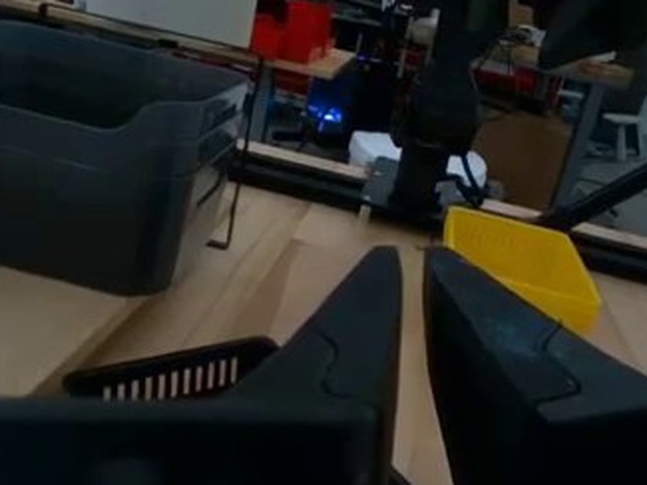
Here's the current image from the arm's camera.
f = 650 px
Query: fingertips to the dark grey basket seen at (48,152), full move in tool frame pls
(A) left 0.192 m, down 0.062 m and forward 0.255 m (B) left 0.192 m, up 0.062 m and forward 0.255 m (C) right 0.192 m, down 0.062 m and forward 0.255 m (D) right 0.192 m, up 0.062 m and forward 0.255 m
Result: A
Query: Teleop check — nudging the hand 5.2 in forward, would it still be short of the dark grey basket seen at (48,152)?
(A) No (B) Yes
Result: B
